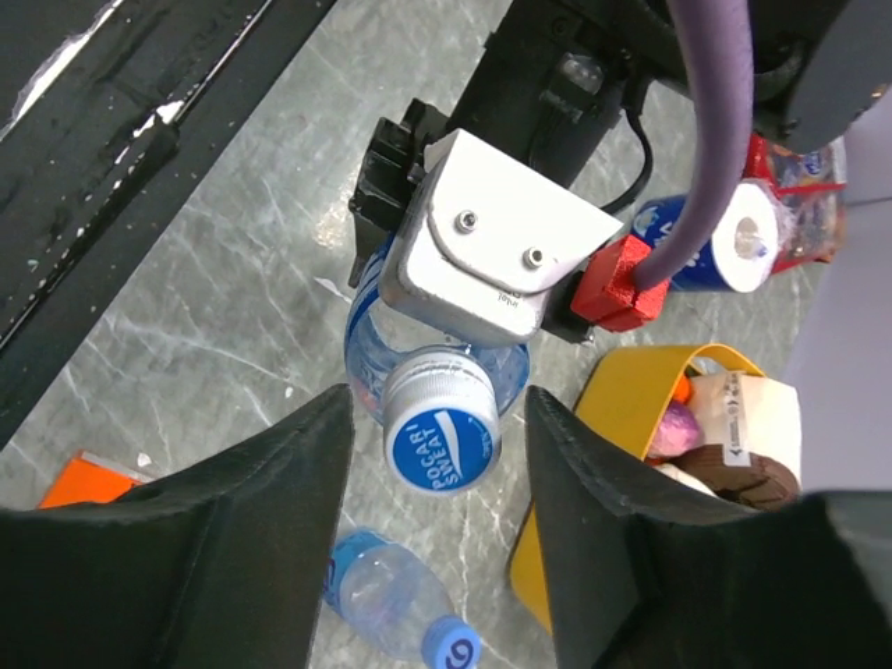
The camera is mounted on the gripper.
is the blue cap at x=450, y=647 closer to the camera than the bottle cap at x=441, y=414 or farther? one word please Farther
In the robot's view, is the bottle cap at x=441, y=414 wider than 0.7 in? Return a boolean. True
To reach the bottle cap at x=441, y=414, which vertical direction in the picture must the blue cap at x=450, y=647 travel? Up
